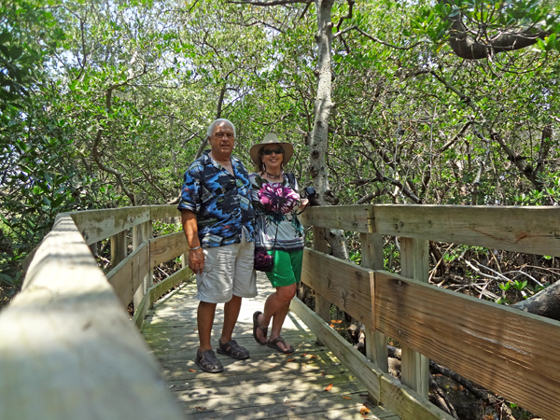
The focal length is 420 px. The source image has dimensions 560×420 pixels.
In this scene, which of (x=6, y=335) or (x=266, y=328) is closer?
(x=6, y=335)

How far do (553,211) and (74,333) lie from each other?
1.58 meters

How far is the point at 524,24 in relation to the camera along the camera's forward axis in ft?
10.3

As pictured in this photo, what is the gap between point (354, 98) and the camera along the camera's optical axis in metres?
7.12

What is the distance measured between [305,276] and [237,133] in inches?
331

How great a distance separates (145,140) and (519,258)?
8.63 metres

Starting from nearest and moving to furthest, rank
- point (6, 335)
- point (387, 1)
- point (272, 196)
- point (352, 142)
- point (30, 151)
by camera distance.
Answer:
point (6, 335) → point (272, 196) → point (30, 151) → point (387, 1) → point (352, 142)

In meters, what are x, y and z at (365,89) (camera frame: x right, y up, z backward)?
(1.38, 1.96, -6.89)

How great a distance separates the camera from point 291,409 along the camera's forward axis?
8.59 feet

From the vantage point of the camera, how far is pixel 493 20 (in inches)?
132

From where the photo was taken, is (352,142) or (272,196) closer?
(272,196)

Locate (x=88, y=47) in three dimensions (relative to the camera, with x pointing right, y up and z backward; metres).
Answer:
(-4.60, 3.91, -10.20)

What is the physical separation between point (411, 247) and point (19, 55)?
3116 mm

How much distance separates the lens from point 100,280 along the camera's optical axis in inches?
27.5

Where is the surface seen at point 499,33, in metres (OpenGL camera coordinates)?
(1.81, 1.46, -3.50)

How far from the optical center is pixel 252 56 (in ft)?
29.9

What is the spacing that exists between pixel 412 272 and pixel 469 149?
5.12 m

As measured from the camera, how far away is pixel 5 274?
136 inches

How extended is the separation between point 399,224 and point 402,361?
787 mm

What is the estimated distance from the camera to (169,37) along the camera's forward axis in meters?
8.04

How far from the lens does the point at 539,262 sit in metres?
5.95

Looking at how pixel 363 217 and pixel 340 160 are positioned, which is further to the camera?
pixel 340 160

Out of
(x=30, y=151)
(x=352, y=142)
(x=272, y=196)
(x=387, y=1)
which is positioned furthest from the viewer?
(x=352, y=142)
